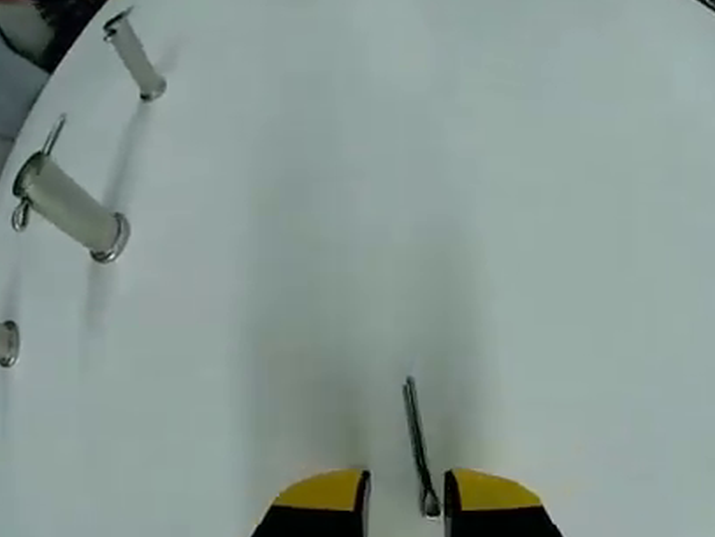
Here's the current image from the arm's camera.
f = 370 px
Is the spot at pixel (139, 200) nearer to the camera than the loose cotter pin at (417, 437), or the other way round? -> the loose cotter pin at (417, 437)
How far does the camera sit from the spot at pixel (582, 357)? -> approximately 128 mm
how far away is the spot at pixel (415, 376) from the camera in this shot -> approximately 129 mm
